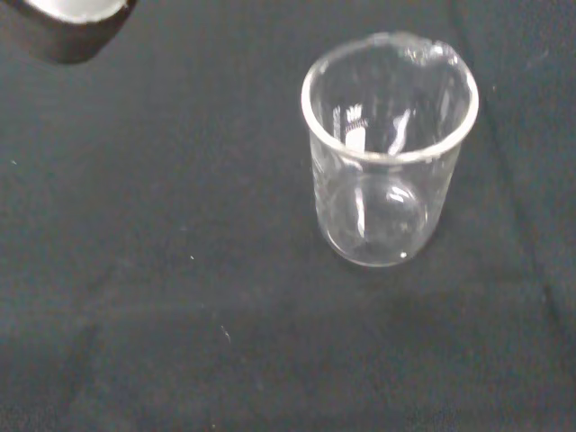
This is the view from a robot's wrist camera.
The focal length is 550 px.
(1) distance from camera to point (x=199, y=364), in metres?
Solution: 0.262
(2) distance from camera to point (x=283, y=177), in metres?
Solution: 0.316
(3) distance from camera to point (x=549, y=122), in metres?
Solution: 0.321
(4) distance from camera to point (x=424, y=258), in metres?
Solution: 0.282
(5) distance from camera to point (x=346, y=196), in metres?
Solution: 0.239
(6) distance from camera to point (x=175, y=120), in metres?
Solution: 0.345
